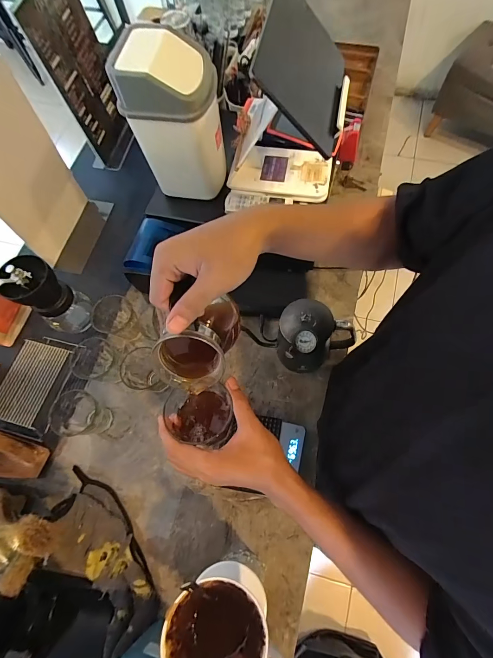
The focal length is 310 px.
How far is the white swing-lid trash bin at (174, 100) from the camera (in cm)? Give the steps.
Opposite edges: (143, 21), (200, 200)
True size ≈ 33.7 cm
Size in the image = √((200 - 143)² + (200 - 21)²) = 188 px
Distance = focal length × true size / size in the image = 310 × 33.7 / 188 = 55.6 cm
